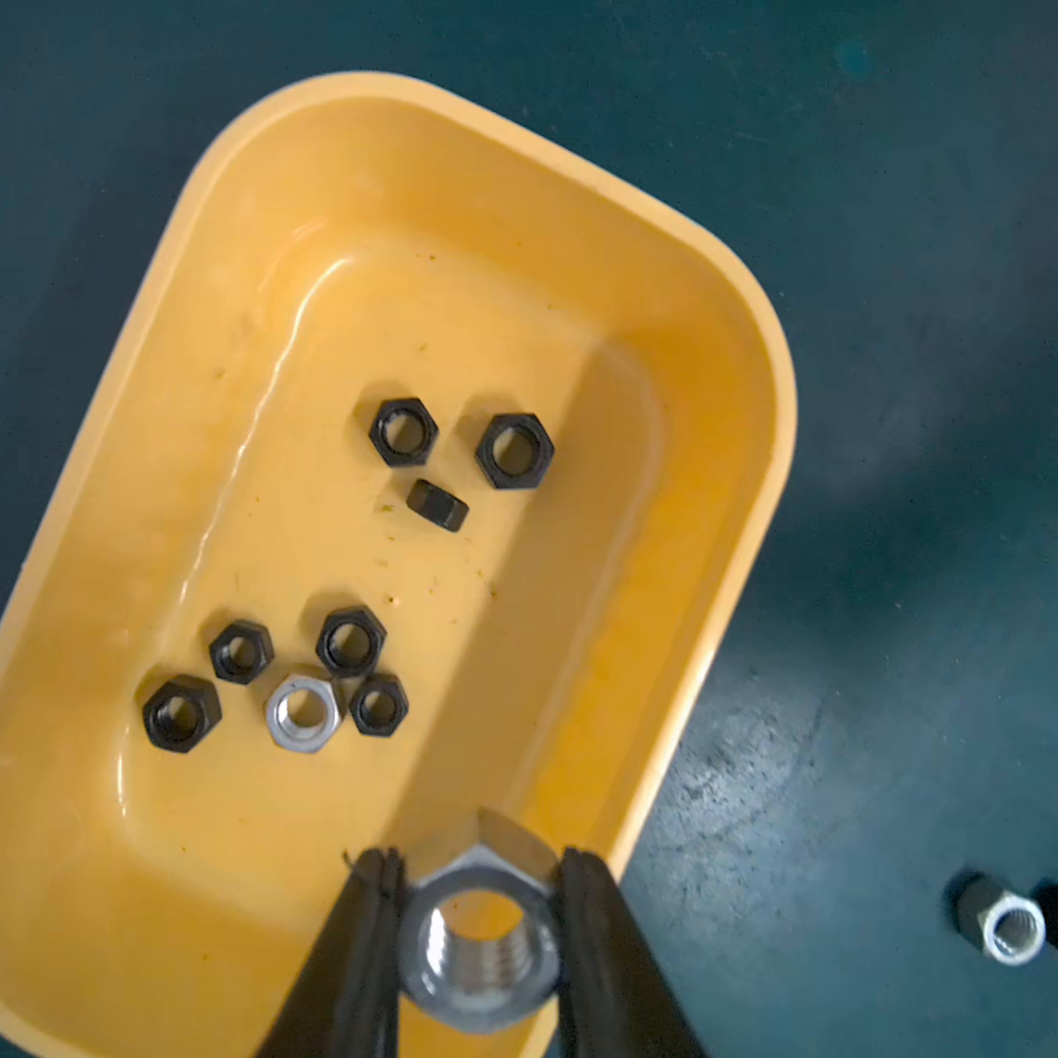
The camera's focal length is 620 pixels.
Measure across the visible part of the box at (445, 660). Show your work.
True size ≈ 16.4 cm
Opposite edges: (53, 496), (672, 755)
Size in the image = √((672 - 53)² + (755 - 496)²) = 671 px
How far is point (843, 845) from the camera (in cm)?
23.3
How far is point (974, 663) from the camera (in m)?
0.23
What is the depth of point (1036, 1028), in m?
0.24
